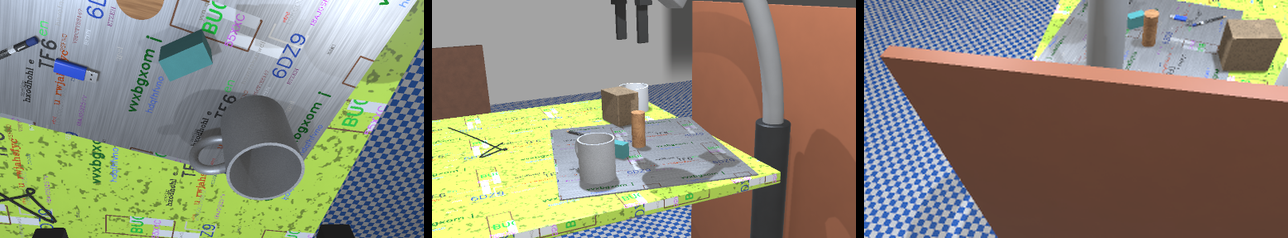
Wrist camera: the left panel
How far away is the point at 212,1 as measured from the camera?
1.073ft

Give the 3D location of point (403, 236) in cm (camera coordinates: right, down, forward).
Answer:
(109.8, 68.0, 208.7)

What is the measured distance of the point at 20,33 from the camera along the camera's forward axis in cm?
33.3

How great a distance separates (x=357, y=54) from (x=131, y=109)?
0.242m

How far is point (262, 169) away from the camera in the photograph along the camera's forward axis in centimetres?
39.3

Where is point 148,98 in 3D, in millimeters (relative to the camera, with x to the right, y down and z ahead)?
(-69, -22, 381)

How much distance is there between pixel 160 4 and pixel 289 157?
0.699 ft

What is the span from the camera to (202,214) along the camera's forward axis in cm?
49.6

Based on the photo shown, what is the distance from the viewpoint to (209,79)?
372 mm

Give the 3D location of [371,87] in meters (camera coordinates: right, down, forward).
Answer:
(0.171, -0.034, 0.392)

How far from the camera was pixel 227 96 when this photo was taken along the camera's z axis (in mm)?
386

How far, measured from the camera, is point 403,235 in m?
2.078

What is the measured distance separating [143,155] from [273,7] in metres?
0.225

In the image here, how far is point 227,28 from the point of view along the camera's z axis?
34.2 centimetres

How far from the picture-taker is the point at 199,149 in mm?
380
